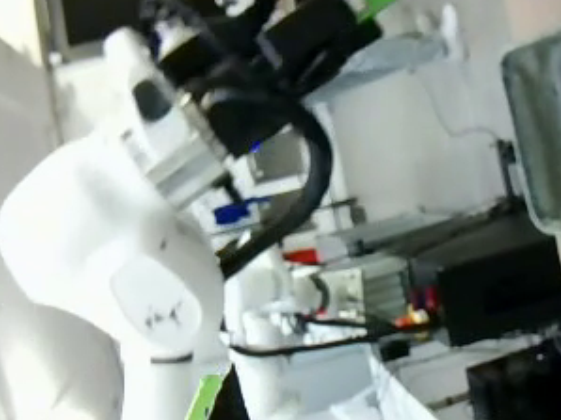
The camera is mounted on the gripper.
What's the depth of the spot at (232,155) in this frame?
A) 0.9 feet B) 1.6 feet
B
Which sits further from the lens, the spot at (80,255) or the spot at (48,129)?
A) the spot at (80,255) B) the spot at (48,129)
B
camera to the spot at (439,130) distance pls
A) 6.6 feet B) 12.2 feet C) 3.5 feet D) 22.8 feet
B
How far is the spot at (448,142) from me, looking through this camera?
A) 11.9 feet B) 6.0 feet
A
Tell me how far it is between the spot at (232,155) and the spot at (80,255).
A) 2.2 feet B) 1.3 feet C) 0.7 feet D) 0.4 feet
D
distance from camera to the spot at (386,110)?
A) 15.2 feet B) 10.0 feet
A
